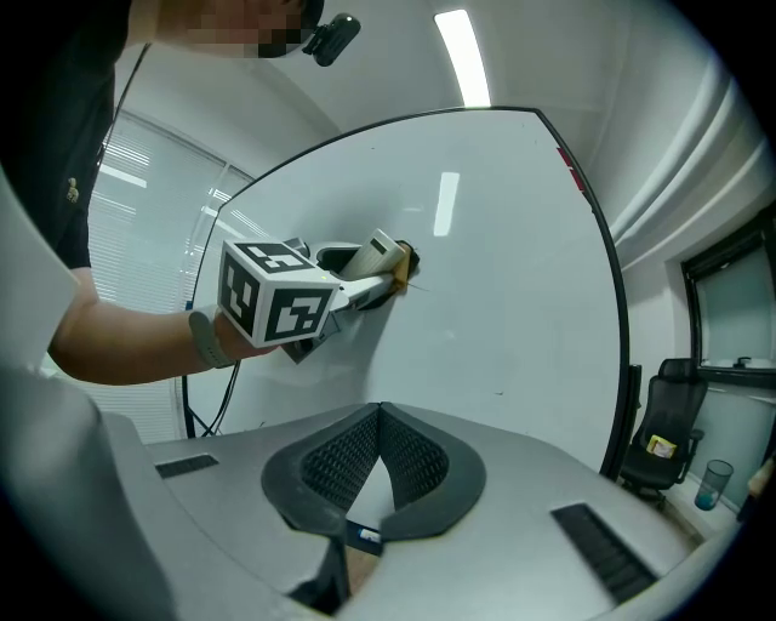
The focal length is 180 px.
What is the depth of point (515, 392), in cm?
18.6
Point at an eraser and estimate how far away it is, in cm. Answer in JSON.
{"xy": [383, 255], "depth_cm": 23.3}
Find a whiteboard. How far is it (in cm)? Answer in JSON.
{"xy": [485, 267], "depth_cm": 22.1}
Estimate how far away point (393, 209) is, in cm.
28.3
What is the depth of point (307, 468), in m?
0.049
